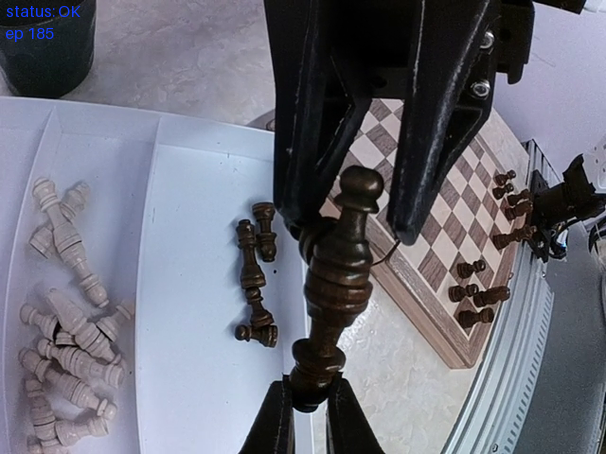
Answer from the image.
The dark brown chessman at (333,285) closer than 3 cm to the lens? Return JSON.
{"estimate": false}

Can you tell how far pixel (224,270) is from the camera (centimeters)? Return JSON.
{"estimate_cm": 22.6}

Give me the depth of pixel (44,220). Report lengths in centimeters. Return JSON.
{"estimate_cm": 16.7}

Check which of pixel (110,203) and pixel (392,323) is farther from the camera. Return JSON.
{"estimate": "pixel (392,323)"}

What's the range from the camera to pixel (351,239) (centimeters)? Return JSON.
{"estimate_cm": 7.7}

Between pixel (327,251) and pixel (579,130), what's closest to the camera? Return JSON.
{"estimate": "pixel (327,251)"}

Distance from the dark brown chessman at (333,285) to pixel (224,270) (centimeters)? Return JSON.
{"estimate_cm": 16.1}

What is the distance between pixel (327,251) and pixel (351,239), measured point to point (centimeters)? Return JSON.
{"estimate_cm": 0.6}

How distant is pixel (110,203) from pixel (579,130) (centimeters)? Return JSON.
{"estimate_cm": 81.1}

